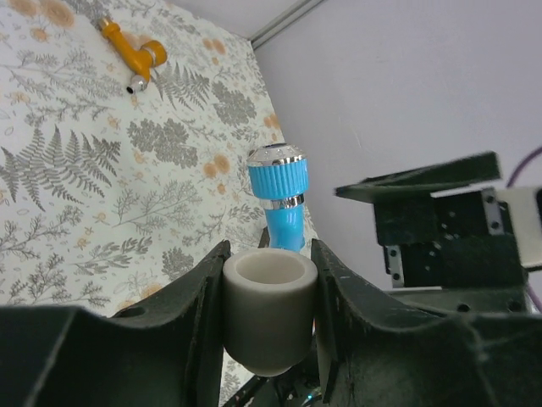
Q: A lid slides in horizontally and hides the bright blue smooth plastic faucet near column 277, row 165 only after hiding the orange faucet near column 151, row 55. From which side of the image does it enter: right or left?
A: left
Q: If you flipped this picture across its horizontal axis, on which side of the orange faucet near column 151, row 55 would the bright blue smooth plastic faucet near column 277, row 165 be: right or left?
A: right
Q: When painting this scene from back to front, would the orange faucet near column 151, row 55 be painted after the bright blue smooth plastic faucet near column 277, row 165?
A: no
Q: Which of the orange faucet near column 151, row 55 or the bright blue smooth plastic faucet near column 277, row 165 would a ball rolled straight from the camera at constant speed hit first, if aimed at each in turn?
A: the bright blue smooth plastic faucet
